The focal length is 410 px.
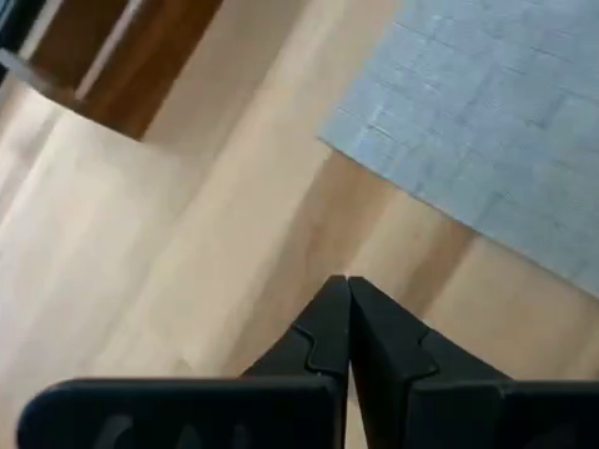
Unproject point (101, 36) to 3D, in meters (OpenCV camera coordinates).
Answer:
(-0.144, -0.137, 0.299)

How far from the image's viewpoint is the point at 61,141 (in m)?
0.320

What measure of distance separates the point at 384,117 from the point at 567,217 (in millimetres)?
97

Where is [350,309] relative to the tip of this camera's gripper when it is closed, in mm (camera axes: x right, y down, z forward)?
(-4, -2, -24)

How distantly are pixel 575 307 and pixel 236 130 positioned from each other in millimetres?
198

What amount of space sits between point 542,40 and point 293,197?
0.463 ft

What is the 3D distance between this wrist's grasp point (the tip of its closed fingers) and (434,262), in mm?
91

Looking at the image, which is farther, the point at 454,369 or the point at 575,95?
the point at 575,95

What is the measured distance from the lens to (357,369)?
8.9 centimetres

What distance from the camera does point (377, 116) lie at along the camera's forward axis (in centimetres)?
21.0

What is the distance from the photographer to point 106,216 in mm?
285

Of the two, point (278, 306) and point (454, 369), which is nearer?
point (454, 369)

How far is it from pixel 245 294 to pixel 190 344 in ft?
0.152

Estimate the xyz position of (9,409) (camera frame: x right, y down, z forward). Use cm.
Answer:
(-20.5, 13.1, 29.1)

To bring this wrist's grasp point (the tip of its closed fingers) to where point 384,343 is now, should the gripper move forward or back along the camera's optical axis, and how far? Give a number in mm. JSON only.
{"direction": "back", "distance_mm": 40}

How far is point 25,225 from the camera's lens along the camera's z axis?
32.2 cm

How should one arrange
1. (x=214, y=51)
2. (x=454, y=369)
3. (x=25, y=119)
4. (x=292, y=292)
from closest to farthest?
(x=454, y=369)
(x=292, y=292)
(x=214, y=51)
(x=25, y=119)

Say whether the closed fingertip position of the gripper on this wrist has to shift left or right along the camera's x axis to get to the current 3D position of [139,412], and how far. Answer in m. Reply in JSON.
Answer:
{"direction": "left", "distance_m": 0.028}

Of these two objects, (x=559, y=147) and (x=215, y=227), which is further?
(x=215, y=227)

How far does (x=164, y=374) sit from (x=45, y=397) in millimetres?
226

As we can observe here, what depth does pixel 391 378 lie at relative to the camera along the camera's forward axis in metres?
0.066

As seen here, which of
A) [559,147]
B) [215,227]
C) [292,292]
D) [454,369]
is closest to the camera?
[454,369]

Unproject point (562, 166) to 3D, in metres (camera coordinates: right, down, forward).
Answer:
(0.113, -0.025, 0.169)

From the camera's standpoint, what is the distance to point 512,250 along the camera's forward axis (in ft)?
0.565

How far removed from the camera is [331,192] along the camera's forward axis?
0.214 metres

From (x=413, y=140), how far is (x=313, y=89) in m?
0.067

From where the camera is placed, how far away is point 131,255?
0.879ft
